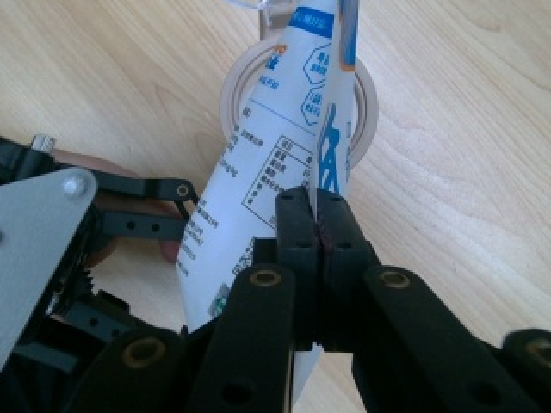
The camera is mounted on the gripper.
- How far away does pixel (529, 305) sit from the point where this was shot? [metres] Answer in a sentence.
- Pixel (529, 305) has a depth from the camera of 0.278 m.
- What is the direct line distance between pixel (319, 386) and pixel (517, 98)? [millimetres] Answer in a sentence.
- The 3D distance between pixel (319, 386) and pixel (517, 98) comes to 261 mm.
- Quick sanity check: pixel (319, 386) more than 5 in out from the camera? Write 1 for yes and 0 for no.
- 1
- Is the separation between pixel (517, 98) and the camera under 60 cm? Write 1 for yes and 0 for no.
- 1
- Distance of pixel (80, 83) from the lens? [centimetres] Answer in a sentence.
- The distance from the camera to pixel (80, 83) is 27.6 cm.
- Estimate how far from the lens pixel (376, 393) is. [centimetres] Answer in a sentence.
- The range from the camera to pixel (376, 393) is 6.9 cm.
